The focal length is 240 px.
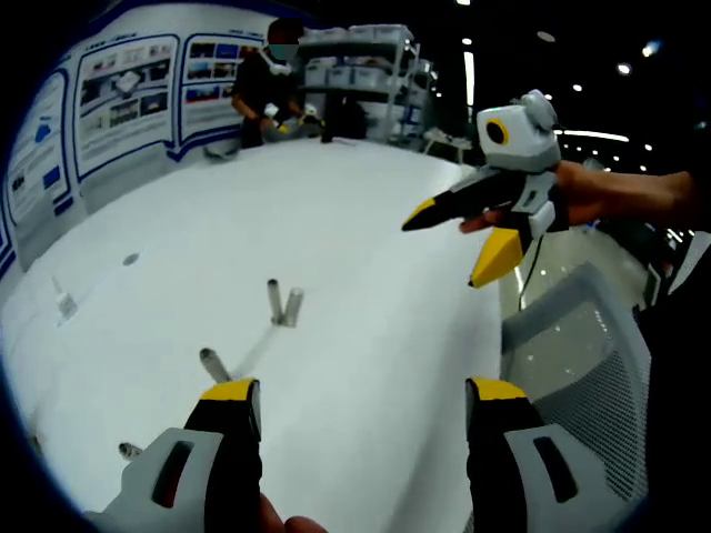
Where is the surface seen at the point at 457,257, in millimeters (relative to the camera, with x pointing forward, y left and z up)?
(412, -182, 28)

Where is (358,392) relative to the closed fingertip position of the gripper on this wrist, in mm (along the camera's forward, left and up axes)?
(85, 4, -54)

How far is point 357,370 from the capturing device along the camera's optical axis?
220 millimetres

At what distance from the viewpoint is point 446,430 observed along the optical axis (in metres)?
0.174

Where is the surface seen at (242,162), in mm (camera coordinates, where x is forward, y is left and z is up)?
(788, 466, 438)

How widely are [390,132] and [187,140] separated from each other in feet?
6.321

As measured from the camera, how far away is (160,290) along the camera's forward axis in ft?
0.816

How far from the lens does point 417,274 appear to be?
0.355m

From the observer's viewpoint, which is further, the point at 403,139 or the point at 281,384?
the point at 403,139

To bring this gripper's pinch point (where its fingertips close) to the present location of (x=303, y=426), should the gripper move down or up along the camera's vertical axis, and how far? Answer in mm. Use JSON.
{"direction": "down", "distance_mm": 74}

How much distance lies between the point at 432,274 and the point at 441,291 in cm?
3.9

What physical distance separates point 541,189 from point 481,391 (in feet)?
0.522

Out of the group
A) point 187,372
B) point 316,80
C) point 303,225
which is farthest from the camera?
point 316,80

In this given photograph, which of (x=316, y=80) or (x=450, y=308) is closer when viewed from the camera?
(x=450, y=308)

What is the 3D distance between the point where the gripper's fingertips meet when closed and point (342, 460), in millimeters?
102

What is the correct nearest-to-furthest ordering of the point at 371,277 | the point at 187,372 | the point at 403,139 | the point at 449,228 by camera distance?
the point at 187,372 → the point at 371,277 → the point at 449,228 → the point at 403,139

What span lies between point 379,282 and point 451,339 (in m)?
0.126

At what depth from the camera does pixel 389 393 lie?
0.203 metres

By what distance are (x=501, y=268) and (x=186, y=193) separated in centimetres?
73.7

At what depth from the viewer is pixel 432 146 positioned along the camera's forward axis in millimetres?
4848

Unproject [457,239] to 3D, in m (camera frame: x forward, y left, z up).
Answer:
(0.473, -0.210, 0.071)

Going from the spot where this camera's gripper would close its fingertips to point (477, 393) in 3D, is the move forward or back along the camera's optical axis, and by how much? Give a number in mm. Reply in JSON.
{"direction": "back", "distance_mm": 32}

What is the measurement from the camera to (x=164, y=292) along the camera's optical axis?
24.8cm

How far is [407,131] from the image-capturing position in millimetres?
3100

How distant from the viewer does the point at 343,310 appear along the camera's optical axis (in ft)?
0.920

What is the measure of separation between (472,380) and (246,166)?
0.928 metres

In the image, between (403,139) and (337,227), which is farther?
(403,139)
